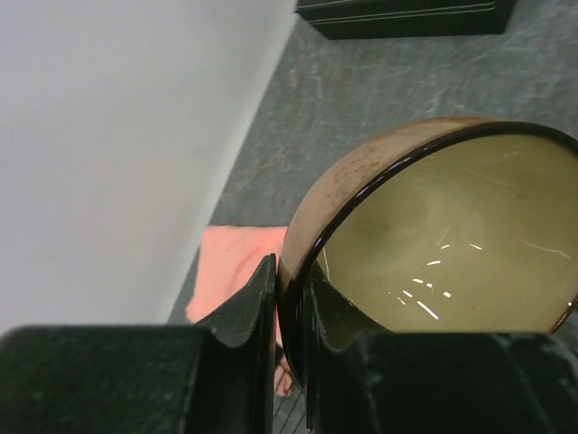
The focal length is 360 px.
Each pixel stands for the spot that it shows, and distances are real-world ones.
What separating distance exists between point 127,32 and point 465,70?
428 mm

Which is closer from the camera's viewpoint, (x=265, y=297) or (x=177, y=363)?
(x=177, y=363)

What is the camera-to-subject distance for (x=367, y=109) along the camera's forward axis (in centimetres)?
45.6

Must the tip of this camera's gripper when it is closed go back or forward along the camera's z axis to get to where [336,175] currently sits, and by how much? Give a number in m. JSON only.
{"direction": "back", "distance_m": 0.029}

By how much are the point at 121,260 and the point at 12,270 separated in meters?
0.151

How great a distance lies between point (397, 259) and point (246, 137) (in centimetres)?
48.3

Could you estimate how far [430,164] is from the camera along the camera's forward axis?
16.4cm

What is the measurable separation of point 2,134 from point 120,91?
15.2 cm

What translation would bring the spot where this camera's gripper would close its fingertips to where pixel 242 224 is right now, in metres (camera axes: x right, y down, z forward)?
(-0.084, -0.008, 0.444)

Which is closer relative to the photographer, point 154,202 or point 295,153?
point 295,153

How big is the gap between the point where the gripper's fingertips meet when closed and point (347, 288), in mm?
45

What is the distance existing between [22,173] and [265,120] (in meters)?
0.355

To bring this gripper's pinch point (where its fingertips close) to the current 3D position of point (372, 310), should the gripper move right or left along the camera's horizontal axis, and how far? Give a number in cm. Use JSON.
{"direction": "right", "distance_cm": 4.3}

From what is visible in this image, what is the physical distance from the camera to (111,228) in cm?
57.7

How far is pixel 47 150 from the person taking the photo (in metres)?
0.473

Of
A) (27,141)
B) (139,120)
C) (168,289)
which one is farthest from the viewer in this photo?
(168,289)

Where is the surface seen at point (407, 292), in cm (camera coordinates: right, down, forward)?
(6.1, 4.0, 18.9)

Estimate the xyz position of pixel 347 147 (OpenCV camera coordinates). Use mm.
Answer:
(71, -93, 470)

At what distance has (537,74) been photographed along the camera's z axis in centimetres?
33.1

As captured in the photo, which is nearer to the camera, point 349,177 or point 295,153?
point 349,177

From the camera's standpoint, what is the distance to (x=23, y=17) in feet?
1.320

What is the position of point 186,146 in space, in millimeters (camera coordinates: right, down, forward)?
(-181, -120, 594)

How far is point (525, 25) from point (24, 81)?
563mm

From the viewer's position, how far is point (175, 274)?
0.699 metres

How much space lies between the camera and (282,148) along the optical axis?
0.555 m

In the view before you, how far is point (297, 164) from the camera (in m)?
0.527

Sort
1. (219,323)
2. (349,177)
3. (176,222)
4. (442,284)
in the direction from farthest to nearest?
(176,222)
(442,284)
(349,177)
(219,323)
